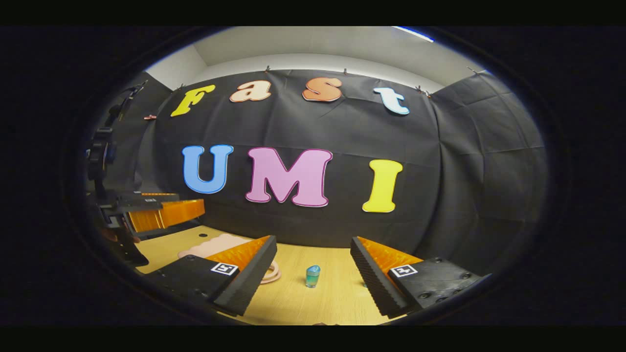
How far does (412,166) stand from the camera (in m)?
0.651

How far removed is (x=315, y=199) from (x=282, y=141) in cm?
31.9

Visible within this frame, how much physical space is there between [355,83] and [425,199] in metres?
0.799

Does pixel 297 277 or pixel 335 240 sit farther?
pixel 335 240

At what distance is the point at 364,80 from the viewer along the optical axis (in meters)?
0.657

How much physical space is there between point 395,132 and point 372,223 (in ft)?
1.673

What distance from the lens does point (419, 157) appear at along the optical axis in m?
0.651

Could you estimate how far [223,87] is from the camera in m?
0.644

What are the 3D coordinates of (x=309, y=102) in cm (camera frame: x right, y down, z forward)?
(-1.6, -42.1, 65.0)

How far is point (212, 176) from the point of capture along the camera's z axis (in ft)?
2.056

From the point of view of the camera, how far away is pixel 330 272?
51.8 centimetres

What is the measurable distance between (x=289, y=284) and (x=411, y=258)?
498 mm

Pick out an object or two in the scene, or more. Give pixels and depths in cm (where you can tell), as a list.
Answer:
- wooden table (322,303)
- pink suitcase (215,245)
- small blue-green bottle (313,275): 35.2 cm

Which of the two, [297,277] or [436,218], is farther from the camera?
[436,218]

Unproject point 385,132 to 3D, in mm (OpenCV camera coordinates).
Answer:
(343, -261, 648)

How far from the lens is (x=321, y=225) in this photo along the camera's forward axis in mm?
667

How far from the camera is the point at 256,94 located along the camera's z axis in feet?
2.151
